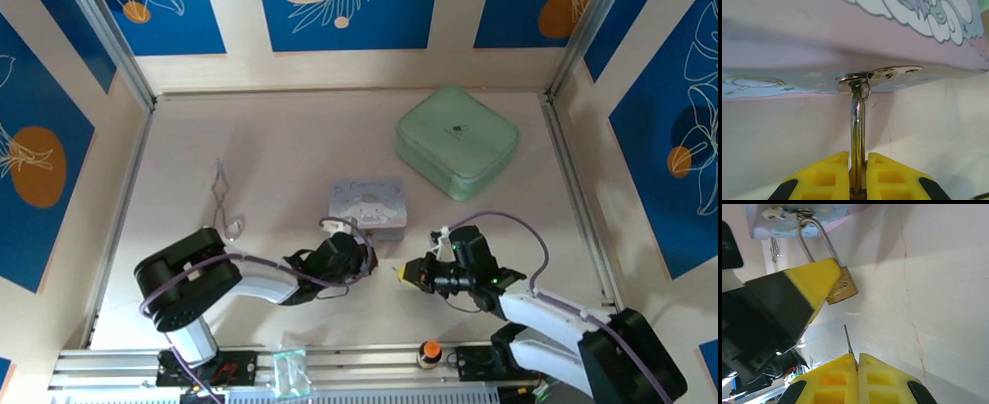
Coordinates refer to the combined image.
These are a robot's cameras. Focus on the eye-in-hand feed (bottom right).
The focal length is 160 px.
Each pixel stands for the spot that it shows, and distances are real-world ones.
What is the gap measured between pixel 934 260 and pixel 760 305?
0.397ft

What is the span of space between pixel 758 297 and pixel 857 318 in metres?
0.090

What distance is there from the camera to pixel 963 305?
0.084 metres

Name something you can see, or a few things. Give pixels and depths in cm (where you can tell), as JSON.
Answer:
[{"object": "padlock", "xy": [842, 289], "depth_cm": 14.1}, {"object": "key", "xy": [847, 339]}]

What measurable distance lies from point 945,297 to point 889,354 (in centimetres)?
6.9

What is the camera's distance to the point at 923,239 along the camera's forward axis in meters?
0.096

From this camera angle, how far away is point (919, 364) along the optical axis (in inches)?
4.47

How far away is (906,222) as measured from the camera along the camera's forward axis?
0.337 ft

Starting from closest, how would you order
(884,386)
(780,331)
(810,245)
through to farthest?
(884,386), (780,331), (810,245)

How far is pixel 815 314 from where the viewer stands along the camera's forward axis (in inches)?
5.34

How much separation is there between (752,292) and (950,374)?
0.141m

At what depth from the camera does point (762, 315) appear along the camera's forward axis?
0.128 metres

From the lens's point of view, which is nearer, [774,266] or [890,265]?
[890,265]

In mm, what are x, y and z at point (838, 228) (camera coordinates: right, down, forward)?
(-17, -78, 169)

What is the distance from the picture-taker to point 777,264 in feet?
1.496

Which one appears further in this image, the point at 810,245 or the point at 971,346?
the point at 810,245

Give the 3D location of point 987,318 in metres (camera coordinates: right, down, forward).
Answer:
(0.062, 0.007, 0.076)

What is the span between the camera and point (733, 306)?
0.123 meters
